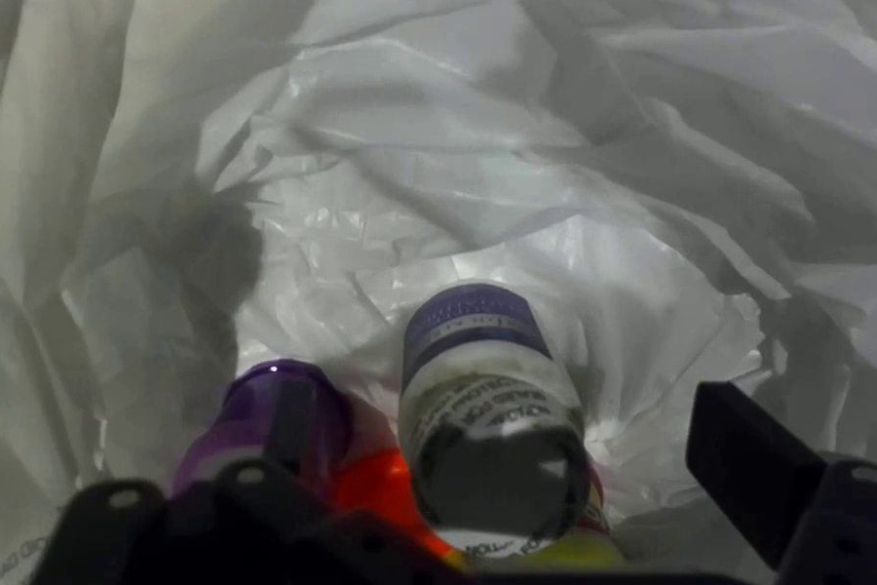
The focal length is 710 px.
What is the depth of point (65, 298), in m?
0.174
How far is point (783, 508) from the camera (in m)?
0.127
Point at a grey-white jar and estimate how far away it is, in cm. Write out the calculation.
Location: (494, 411)
Edges: (403, 457), (581, 413)
Apparent span = √((581 - 403)² + (457 - 413)²) = 183 px
Actual span ≈ 4.2 cm
Depth = focal length × actual span / apparent span = 710 × 4.2 / 183 = 16.3 cm
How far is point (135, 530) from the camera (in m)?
0.100
